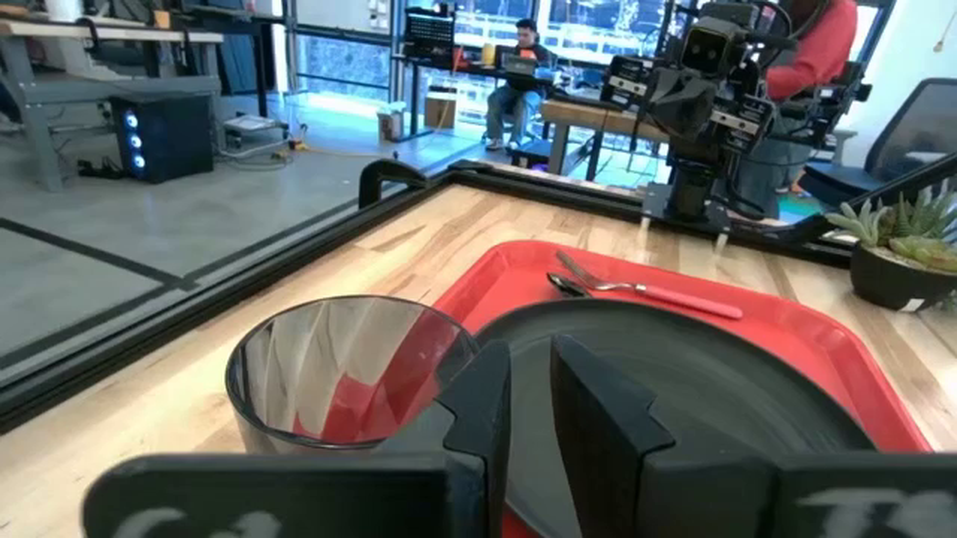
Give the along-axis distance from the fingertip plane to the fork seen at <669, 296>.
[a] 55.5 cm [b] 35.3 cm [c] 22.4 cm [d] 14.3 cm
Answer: [b]
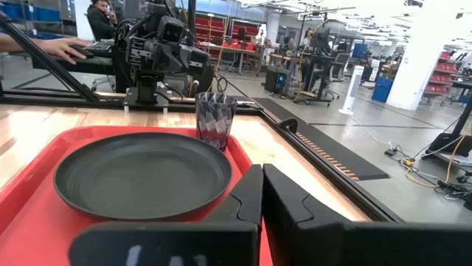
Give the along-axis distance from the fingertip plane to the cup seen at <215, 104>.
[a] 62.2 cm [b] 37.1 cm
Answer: [b]
